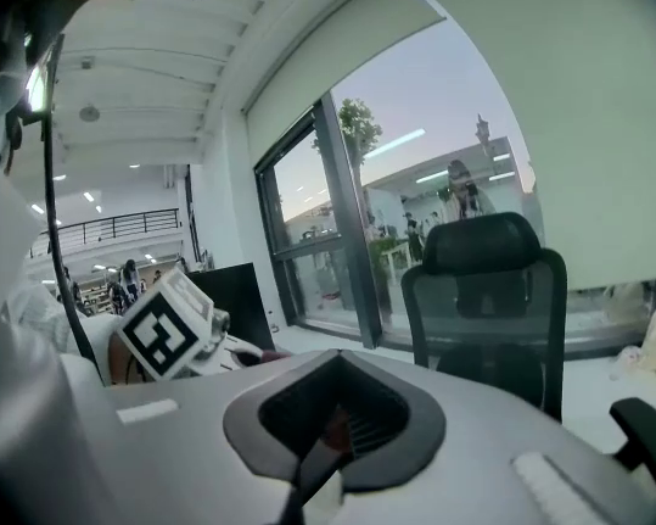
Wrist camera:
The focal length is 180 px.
Input: between the point at (392,352) and the point at (186,289) which is further from camera
Output: The point at (392,352)
Input: What depth does the camera see the point at (325,162) at? (in centimeters)
Output: 103.4 cm
Input: Give me the range from the camera to the point at (509,271). (in centimeters)
Output: 39.1 cm
Input: From the camera's point of view, is the point at (374,100) or the point at (413,297) farther away?
Output: The point at (374,100)
Input: Give the depth of the point at (352,273) relative to the camera. (in centimeters)
Output: 105.0 cm
